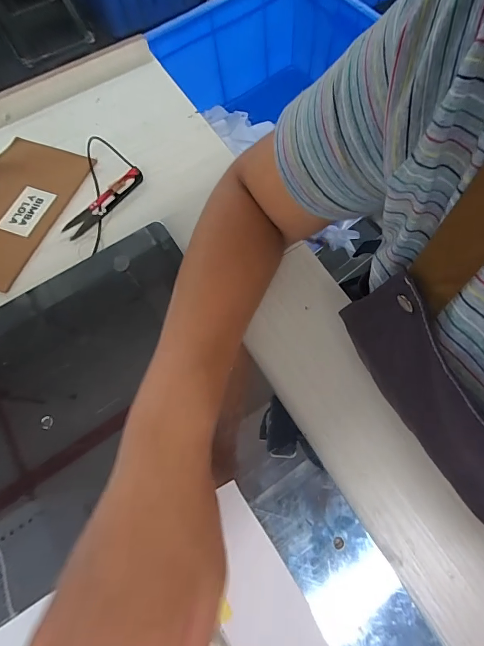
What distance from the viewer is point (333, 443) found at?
334 millimetres

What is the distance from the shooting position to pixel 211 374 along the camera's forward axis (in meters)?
0.255

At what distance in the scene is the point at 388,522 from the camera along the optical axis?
31.5 cm

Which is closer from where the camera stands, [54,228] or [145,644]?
[145,644]

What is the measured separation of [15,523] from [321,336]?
2.532 metres

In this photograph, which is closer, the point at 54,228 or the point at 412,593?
the point at 412,593

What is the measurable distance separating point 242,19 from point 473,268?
0.683 m

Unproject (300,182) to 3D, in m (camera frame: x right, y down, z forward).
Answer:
(0.041, -0.099, 0.254)

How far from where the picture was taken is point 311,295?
0.374 meters

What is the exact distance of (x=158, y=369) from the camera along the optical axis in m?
0.245

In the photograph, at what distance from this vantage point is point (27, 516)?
2.346m

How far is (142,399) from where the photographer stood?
238 mm

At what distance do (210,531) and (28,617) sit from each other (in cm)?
18.0

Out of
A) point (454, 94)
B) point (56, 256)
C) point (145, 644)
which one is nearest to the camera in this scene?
point (454, 94)

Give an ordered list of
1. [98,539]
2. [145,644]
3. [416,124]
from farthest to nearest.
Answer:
[98,539] > [145,644] > [416,124]

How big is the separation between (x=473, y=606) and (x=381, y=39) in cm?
38.2

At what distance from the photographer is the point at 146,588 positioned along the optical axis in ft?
0.672

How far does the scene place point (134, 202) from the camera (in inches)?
16.99

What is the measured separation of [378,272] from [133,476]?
0.627 ft

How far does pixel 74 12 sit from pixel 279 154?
1978 millimetres

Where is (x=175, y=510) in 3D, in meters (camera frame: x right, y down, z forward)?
(-0.034, 0.100, 0.226)

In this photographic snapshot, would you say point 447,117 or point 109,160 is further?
point 109,160

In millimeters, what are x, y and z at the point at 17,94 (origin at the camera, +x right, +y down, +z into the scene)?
(-277, -288, 479)
